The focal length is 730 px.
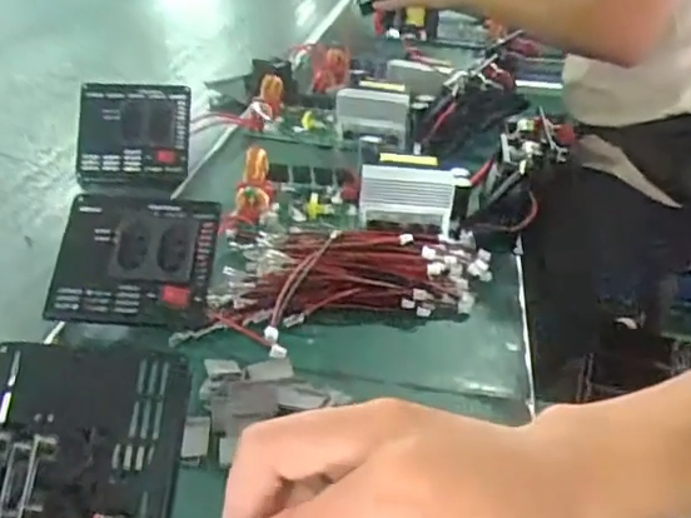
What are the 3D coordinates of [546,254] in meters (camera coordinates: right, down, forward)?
(0.304, -0.007, 1.109)

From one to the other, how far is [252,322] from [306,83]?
18.77 inches

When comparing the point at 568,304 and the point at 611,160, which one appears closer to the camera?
the point at 611,160

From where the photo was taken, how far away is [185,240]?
468mm

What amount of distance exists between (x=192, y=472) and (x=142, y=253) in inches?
6.28

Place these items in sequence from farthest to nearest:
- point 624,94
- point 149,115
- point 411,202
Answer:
1. point 624,94
2. point 149,115
3. point 411,202

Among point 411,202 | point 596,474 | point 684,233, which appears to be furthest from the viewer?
point 684,233

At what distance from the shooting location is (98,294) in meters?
0.45

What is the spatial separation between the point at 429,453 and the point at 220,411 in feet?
0.55

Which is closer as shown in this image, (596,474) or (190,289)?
(596,474)

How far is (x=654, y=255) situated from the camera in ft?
3.63

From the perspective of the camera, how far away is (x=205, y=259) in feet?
1.54

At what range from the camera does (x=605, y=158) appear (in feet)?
3.42

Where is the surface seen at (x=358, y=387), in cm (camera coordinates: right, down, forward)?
(0.7, 7.3, 41.4)

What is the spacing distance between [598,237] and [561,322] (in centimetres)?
16.2

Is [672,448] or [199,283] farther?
[199,283]

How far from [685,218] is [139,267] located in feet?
2.85

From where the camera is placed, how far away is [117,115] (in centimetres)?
64.1

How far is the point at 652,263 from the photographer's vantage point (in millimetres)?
1111

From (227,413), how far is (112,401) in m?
0.07

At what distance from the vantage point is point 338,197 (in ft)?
2.00

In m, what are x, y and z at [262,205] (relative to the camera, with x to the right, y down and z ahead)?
(-0.064, -0.041, 0.566)

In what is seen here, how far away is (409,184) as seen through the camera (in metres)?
0.54
